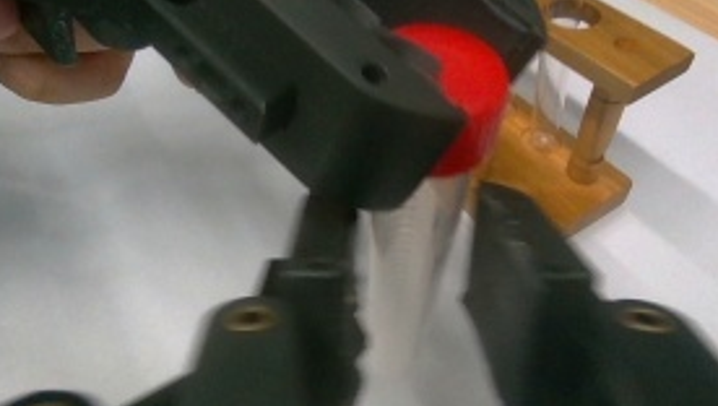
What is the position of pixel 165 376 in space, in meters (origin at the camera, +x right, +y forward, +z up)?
(-0.077, 0.224, -0.068)

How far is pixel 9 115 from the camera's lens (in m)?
0.330

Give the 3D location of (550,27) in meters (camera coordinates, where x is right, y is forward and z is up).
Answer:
(0.076, 0.224, 0.070)

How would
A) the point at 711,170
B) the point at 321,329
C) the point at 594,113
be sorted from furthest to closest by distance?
1. the point at 711,170
2. the point at 594,113
3. the point at 321,329

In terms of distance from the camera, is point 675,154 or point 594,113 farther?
point 675,154

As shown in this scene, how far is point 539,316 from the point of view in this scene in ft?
0.232

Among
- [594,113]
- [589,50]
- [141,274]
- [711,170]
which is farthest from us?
[711,170]

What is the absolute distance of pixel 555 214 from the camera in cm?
25.1

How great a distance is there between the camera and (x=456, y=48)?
0.272 feet

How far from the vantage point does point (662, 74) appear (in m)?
0.205

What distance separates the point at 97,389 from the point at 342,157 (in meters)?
0.193

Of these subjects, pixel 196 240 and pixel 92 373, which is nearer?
pixel 92 373

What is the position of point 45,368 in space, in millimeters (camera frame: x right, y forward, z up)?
(-126, 227, -67)

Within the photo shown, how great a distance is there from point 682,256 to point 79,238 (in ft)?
0.919

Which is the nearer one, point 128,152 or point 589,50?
point 589,50

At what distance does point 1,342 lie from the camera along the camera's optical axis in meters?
0.235

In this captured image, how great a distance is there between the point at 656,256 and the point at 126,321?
235 millimetres

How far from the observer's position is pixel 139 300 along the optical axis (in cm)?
24.6

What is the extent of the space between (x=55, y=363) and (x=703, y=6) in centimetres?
47.7

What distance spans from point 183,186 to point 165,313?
74mm

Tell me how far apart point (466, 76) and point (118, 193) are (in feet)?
0.821

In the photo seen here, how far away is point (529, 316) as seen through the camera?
0.237ft

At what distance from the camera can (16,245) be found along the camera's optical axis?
268 mm
